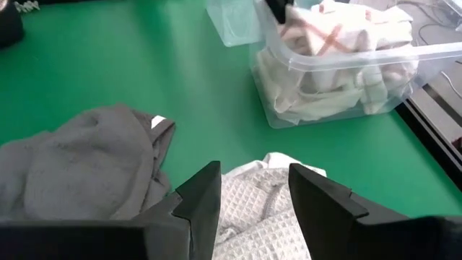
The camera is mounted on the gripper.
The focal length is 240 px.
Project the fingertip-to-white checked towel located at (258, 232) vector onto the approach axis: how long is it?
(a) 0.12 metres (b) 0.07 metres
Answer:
b
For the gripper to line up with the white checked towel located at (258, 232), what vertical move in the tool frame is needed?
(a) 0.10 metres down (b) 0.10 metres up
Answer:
a
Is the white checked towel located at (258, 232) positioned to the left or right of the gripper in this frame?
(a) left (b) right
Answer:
b
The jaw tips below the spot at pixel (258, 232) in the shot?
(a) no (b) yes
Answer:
a
